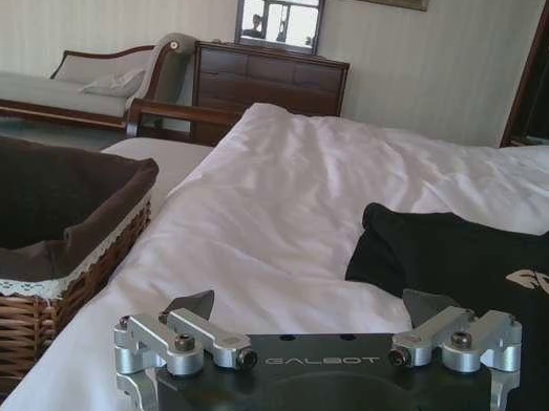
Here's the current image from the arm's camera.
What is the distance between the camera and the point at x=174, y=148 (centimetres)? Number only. 158.3
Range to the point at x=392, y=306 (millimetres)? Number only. 404
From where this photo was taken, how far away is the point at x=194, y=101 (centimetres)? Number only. 308.8
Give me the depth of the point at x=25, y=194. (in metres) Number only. 0.608
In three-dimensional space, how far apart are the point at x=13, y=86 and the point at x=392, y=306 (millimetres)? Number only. 3236
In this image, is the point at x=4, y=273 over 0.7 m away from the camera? No
